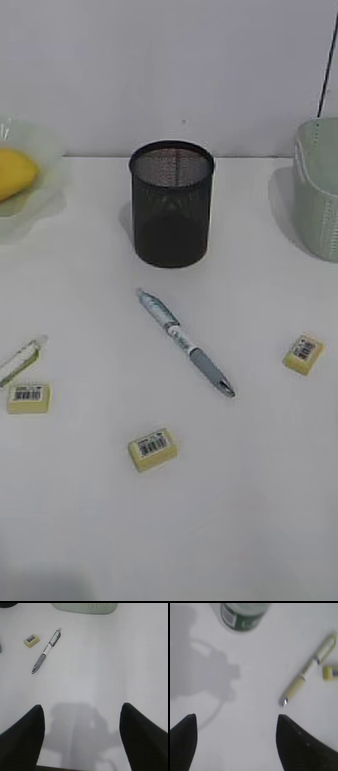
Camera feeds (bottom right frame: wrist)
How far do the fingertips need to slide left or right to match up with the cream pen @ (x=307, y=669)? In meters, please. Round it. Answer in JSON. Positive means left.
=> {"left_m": -0.11}
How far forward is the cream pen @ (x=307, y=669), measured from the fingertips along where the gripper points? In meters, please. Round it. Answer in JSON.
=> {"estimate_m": 0.14}
